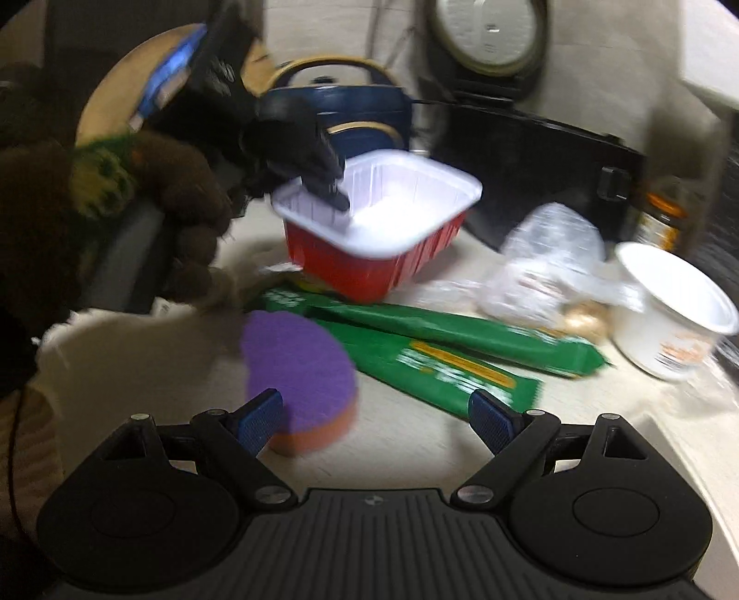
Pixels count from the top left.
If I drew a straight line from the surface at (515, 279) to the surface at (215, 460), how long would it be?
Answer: 0.289m
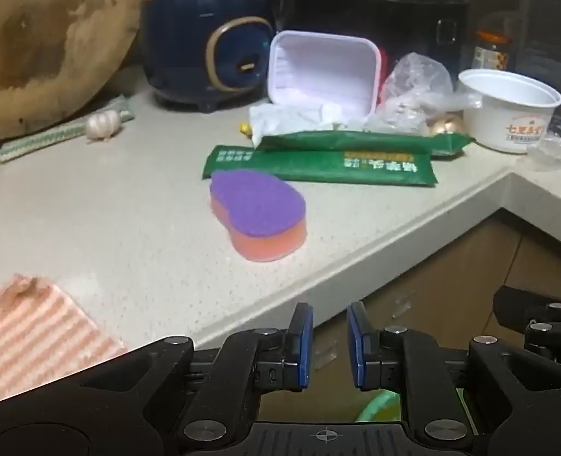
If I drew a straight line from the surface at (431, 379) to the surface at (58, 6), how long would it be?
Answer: 0.704m
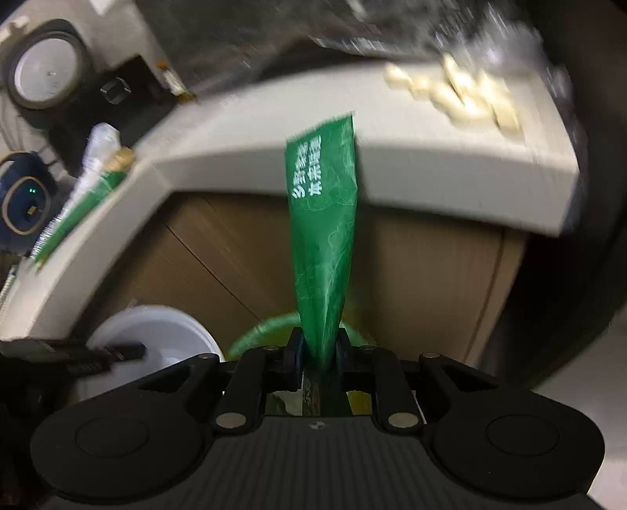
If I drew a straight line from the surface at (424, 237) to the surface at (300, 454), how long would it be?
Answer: 0.225m
